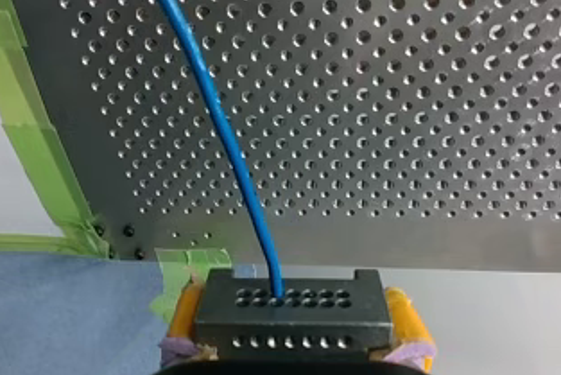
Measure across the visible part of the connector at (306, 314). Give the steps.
Real span ≈ 4.1 cm
Opposite edges: (192, 314), (389, 314)
Apparent span = 389 - 192 = 197 px
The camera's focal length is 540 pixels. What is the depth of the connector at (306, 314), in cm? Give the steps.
Depth = focal length × real span / apparent span = 540 × 4.1 / 197 = 11.2 cm
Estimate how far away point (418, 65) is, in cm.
34.9
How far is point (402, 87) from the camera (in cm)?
36.1
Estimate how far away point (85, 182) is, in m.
0.458
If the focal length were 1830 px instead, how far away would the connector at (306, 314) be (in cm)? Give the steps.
Depth = focal length × real span / apparent span = 1830 × 4.1 / 197 = 38.1 cm
